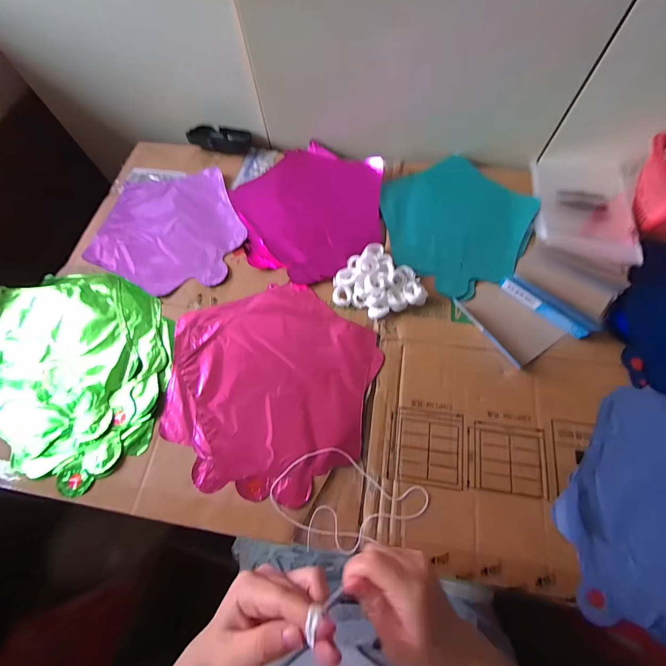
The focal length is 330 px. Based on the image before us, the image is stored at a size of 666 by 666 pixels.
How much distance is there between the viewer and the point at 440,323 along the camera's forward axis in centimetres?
43.2

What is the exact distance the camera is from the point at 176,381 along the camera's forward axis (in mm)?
414

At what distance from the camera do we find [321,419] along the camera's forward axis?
390 millimetres

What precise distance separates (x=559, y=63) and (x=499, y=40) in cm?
10.0

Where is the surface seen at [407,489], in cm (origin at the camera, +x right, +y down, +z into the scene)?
(8.2, 17.2, 36.2)

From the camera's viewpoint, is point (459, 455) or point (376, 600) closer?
point (376, 600)

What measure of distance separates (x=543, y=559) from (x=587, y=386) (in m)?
0.199

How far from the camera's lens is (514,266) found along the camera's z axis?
46.1cm

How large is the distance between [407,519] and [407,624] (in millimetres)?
121

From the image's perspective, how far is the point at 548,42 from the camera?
49.2 centimetres

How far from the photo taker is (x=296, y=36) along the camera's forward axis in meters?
0.549

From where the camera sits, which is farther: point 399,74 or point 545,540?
point 399,74

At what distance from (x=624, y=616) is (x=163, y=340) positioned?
58.8cm

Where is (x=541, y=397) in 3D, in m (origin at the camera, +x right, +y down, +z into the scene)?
(0.249, 0.077, 0.393)

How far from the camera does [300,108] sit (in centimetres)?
60.0

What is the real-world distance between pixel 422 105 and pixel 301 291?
445 millimetres

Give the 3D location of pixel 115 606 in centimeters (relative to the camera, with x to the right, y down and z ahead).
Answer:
(-51.6, 64.8, 77.9)

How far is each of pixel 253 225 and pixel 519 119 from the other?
478 mm

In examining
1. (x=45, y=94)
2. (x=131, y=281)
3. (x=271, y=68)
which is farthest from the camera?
(x=45, y=94)

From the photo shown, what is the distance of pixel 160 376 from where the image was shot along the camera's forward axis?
1.377 ft

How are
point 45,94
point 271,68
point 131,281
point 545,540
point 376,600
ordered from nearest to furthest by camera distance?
point 376,600 < point 545,540 < point 131,281 < point 271,68 < point 45,94

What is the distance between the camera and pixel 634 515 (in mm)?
350
